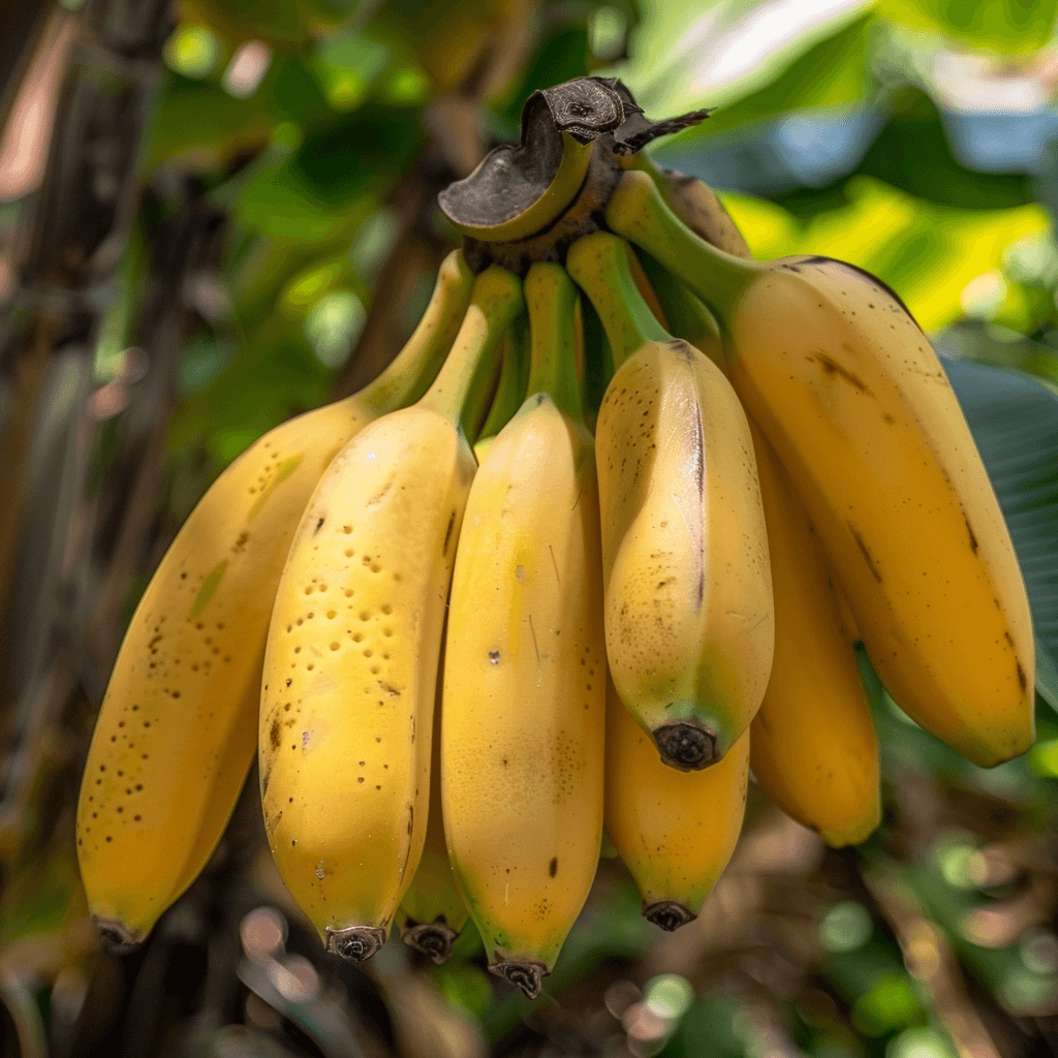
What depth does the camera see the yellow-green banana seen at (526, 665) at? No need to be exact. Tell me briefly. Roughly 26 cm.
What is the longest measurement of the yellow-green banana seen at (526, 665)? No need to be exact. Answer in a sentence. It measures roughly 14 cm.
The yellow-green banana seen at (526, 665) width? No need to be exact. Tell me briefly. Maybe 3 cm.
Looking at the picture, what's the actual width of the banana bunch? No need to be exact. Tell me briefly. Maybe 20 cm.
